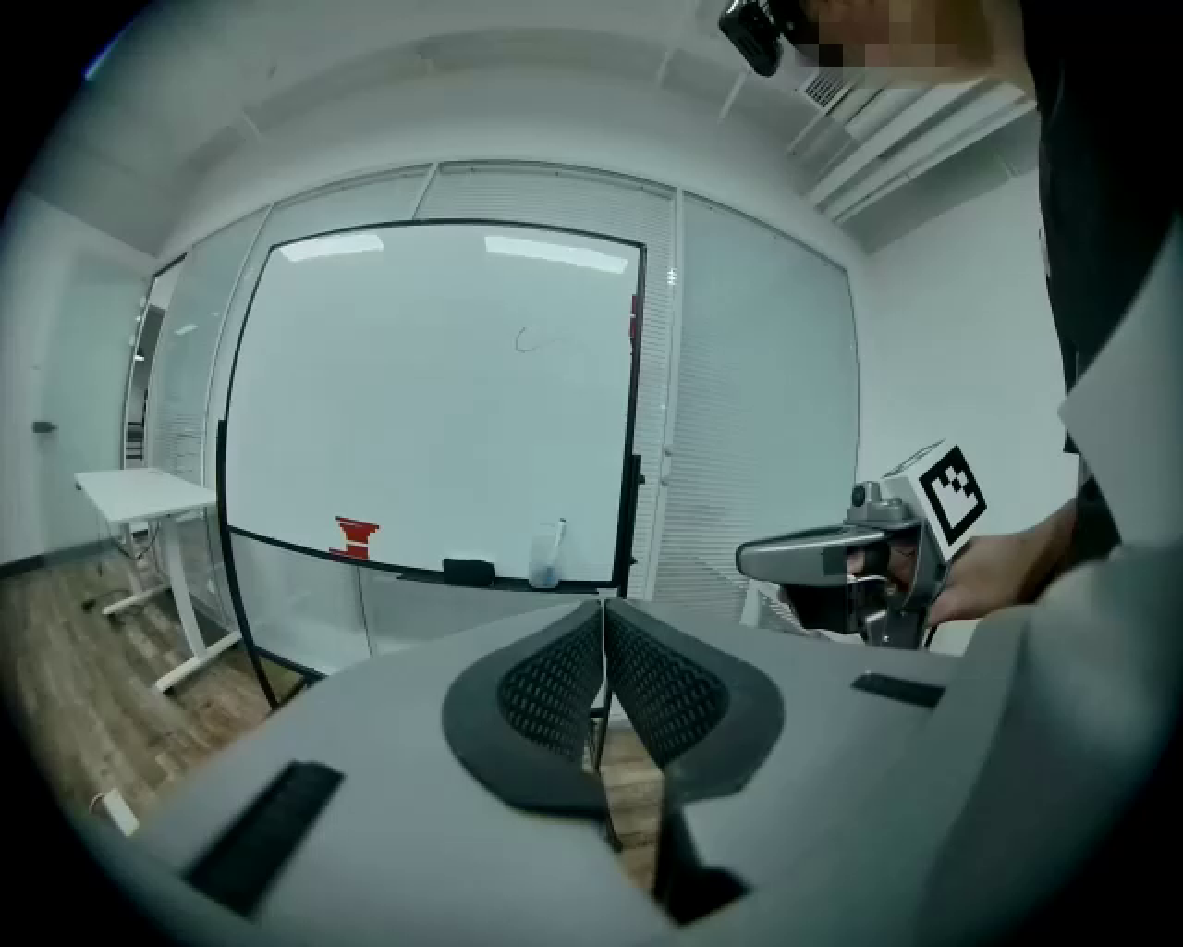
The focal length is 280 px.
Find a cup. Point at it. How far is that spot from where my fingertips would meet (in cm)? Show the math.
Where the fingertips would meet: pixel (615, 599), depth ~ 11.0 cm
Cup: pixel (551, 552), depth ~ 62.2 cm
Forward = object depth - fingertip depth = 62.2 - 11.0 = 51.2 cm
Right of the fingertips ~ -11.0 cm
Down from the fingertips ~ 13.3 cm
Straight-line distance = sqrt(forward**2 + right**2 + down**2) = sqrt(51.2**2 + (-11.0)**2 + 13.3**2) = 54.0 cm
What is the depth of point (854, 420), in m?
1.09
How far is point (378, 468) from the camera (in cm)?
54.7
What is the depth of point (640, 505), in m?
0.95
